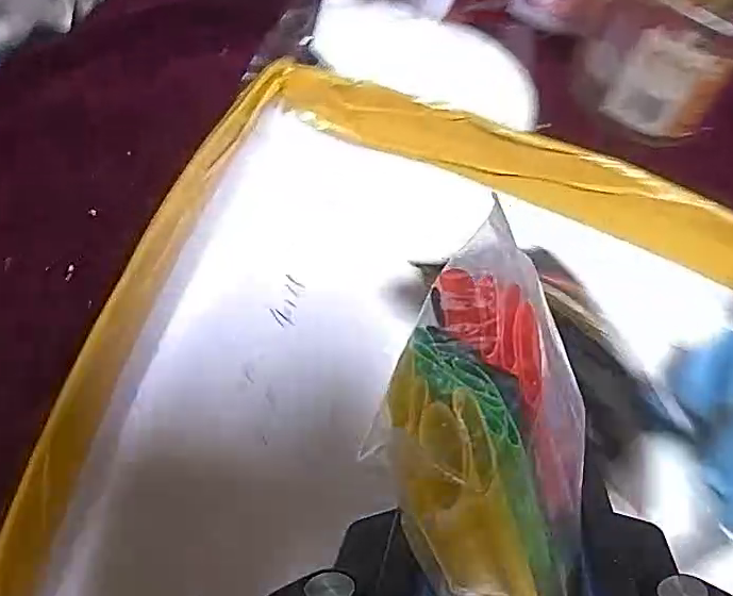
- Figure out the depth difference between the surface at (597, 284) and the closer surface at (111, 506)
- 0.075 m
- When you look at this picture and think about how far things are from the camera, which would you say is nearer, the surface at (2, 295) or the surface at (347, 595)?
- the surface at (347, 595)
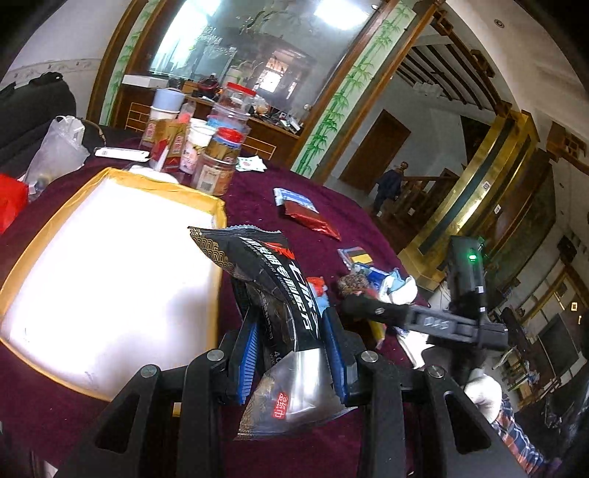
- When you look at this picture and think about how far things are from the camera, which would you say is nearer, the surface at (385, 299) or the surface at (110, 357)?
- the surface at (110, 357)
